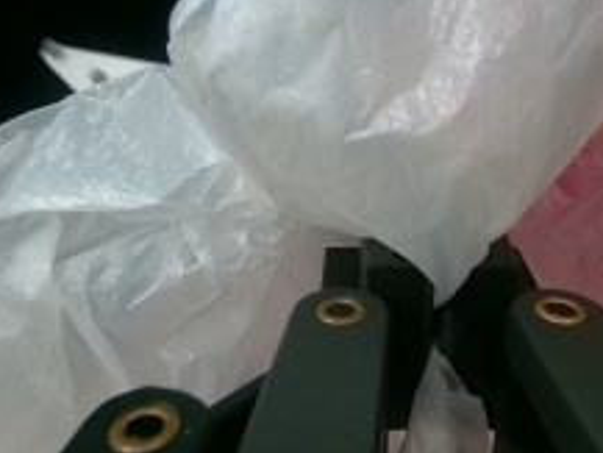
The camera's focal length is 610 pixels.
Length of the straight line joining the surface at (451, 173) and the bag @ (432, 162)? (in centimeters) Number only.
0.3

I'd like the distance from the camera to the surface at (293, 179). (in centimeters) Number only.
9.6

What's the depth to the surface at (454, 276)? (in centimeters) Number only.
8.8

Guess how far the surface at (462, 26) is from the lens. (in centimeters) Number only.
8.1

